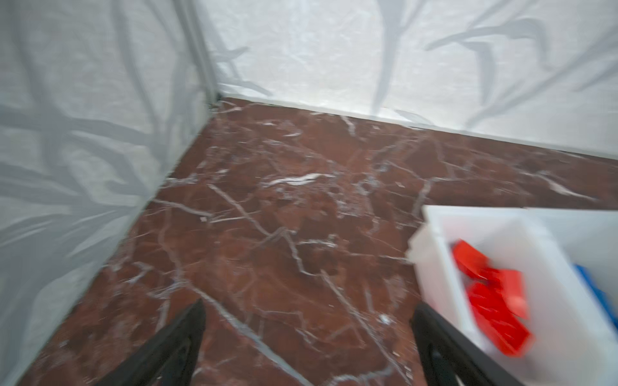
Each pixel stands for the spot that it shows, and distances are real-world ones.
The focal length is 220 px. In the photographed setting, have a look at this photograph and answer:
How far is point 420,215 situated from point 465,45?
0.961 feet

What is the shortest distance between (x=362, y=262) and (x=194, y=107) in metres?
0.47

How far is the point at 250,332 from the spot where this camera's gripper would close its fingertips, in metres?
0.20

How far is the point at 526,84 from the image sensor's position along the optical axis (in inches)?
15.86

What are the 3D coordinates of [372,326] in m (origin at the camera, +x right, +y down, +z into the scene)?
(0.077, 0.149, 0.257)

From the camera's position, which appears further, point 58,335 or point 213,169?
point 213,169

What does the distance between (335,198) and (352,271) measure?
11.1 centimetres

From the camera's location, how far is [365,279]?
0.29 meters

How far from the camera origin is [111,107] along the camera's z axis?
32.9cm

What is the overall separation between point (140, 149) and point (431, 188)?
20.28 inches

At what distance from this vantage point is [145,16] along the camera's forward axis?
35.4 centimetres

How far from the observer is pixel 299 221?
333 millimetres

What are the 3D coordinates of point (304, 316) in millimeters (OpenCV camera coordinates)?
(-4, 140, 262)

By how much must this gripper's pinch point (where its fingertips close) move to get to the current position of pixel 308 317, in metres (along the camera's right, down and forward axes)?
(0.001, 0.090, 0.167)

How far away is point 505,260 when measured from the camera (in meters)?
0.27

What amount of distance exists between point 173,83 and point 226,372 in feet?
1.52

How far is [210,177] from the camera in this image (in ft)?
1.23

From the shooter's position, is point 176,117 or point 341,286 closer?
point 341,286

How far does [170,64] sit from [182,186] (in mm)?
231

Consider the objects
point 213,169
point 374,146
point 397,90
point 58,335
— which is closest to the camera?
point 58,335

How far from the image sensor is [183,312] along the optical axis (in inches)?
3.31

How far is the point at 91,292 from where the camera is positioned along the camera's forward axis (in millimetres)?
272

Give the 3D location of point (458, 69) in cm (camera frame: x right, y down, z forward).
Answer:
(28.3, -21.4, 40.8)

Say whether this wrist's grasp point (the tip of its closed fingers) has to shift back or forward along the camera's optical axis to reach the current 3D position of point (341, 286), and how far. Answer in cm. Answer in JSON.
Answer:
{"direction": "forward", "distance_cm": 18.8}

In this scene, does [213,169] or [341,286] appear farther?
[213,169]

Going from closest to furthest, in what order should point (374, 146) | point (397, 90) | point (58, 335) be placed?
point (58, 335)
point (374, 146)
point (397, 90)

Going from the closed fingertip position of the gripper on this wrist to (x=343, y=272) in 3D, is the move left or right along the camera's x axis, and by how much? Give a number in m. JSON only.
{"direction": "right", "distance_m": 0.048}
